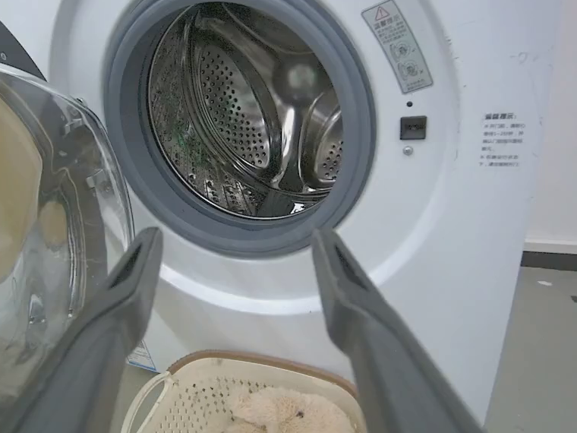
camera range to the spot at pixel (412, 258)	41.3 cm.
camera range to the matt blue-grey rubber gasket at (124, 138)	47.2 cm.
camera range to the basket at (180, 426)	54.7 cm.
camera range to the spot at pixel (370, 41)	34.1 cm.
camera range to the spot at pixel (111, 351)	7.0 cm.
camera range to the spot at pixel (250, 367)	55.9 cm.
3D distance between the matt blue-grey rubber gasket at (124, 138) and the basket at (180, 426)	43.7 cm.
